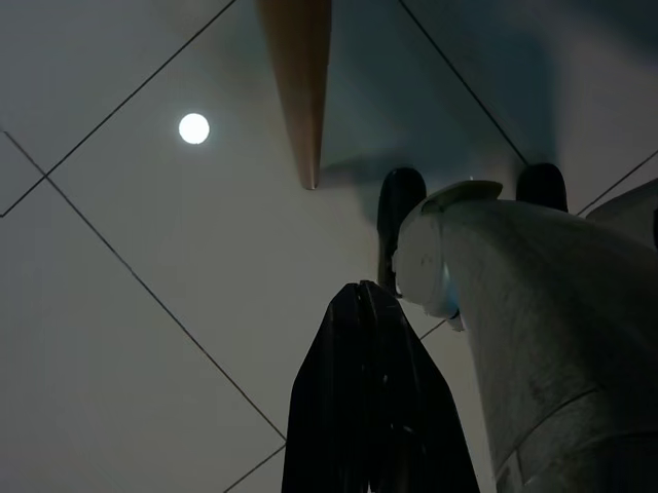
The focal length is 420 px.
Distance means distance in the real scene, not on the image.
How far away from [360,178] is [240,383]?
1.289 feet

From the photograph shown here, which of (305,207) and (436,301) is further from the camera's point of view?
(305,207)

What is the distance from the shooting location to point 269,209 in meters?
0.630

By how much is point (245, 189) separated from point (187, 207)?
0.096m

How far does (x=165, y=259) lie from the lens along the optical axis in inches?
25.92

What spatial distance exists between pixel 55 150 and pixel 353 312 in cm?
70.4

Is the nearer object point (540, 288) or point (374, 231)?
point (540, 288)

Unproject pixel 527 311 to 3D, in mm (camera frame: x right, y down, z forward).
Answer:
(62, 21, 134)

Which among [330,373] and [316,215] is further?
[316,215]

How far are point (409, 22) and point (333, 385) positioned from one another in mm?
597

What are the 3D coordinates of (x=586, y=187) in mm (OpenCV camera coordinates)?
(370, -85, 610)

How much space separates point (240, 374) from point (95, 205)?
353mm

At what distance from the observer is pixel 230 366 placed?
0.694 meters

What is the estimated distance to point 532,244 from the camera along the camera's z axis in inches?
6.36

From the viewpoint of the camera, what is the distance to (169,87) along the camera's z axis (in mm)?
599

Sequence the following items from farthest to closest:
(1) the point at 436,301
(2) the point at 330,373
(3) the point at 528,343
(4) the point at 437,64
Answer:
(4) the point at 437,64 > (1) the point at 436,301 > (3) the point at 528,343 > (2) the point at 330,373

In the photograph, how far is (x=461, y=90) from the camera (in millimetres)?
584

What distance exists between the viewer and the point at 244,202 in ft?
2.067

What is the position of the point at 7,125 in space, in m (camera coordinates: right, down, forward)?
(-0.485, -0.179, 0.620)

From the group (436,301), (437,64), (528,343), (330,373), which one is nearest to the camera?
(330,373)

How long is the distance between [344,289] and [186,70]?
23.45 inches

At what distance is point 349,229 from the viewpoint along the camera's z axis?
0.633 metres

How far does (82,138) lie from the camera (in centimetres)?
62.3
